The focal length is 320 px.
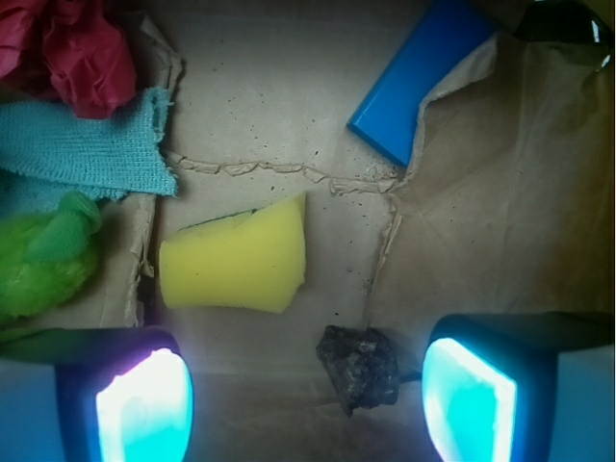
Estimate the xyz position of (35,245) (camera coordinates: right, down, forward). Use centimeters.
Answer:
(-9.3, 0.4, 10.8)

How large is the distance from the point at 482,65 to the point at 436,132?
1.06 inches

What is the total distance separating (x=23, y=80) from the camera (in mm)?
100

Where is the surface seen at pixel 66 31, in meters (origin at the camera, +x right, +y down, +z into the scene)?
(-0.072, -0.065, 0.092)

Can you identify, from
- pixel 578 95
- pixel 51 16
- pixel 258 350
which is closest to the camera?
pixel 51 16

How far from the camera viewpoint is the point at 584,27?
4.02 inches

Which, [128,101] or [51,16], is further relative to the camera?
[128,101]

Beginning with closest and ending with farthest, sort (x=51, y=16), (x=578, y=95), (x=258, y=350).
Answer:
(x=51, y=16)
(x=578, y=95)
(x=258, y=350)

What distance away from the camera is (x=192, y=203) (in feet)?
0.47

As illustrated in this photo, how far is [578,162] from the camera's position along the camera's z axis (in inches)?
4.46

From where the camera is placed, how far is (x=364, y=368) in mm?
125

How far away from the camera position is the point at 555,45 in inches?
4.37

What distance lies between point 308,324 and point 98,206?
0.364 feet

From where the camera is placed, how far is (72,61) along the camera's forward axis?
9.4cm

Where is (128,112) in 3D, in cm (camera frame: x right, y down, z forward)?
(-6.4, -4.8, 12.0)

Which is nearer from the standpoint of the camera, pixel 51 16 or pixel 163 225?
pixel 51 16

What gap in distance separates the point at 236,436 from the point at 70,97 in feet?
0.50

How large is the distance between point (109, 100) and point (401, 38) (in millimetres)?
117

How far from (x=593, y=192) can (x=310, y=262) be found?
11.7cm

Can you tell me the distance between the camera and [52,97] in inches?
4.58

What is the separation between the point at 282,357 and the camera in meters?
0.16

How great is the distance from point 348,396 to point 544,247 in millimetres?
103

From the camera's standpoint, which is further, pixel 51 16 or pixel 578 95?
pixel 578 95
